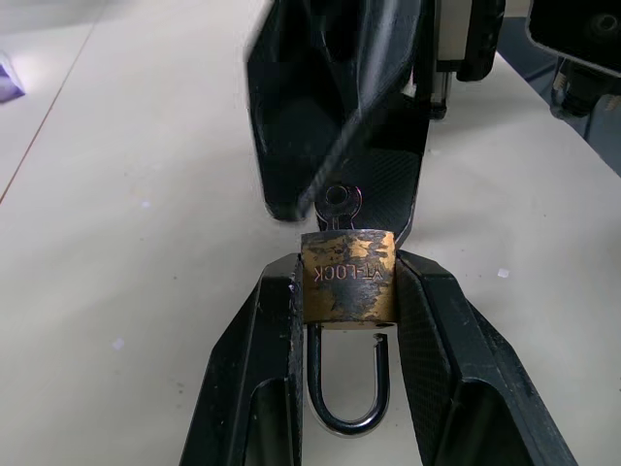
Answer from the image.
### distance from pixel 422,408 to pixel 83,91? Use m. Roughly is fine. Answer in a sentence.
Taking depth into account, pixel 422,408 and pixel 83,91 are 0.37 m apart.

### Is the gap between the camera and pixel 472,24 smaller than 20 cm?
yes

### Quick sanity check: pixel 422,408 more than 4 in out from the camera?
no

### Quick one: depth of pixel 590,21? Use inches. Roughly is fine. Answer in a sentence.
Along the camera's viewing axis, pixel 590,21 is 4 in out.

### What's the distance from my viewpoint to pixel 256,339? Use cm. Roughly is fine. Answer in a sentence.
The camera sees pixel 256,339 at a depth of 6 cm.

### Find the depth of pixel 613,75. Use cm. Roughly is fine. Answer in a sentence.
The camera is separated from pixel 613,75 by 11 cm.

